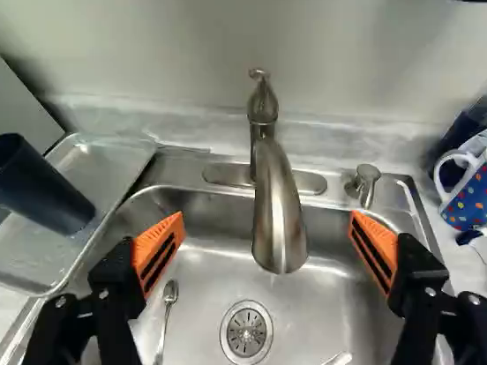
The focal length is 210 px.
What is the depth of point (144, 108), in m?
0.460
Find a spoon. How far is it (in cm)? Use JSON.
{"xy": [167, 318], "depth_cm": 46.1}
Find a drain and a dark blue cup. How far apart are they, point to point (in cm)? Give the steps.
Drain: at (246, 332), depth ≈ 45.3 cm
Dark blue cup: at (29, 182), depth ≈ 28.2 cm
Offset in the image plane ≈ 44.0 cm
Depth offset = 45.3 − 28.2 = 17.1 cm
Straight-line distance = √(offset in the image plane² + depth offset²) = √(44.0² + 17.1²) = 47.2 cm
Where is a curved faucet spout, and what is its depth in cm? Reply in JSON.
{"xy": [279, 213], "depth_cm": 17.8}
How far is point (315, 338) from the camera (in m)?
0.441
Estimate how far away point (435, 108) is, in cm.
38.8
